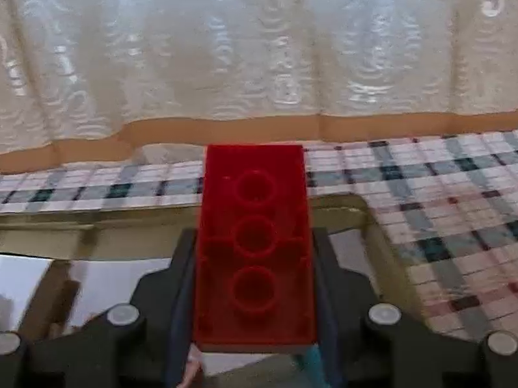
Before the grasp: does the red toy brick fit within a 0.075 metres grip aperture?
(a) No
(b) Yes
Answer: b
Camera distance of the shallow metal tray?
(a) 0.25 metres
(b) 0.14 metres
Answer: a
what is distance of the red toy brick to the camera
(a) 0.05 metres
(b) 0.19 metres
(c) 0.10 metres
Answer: c
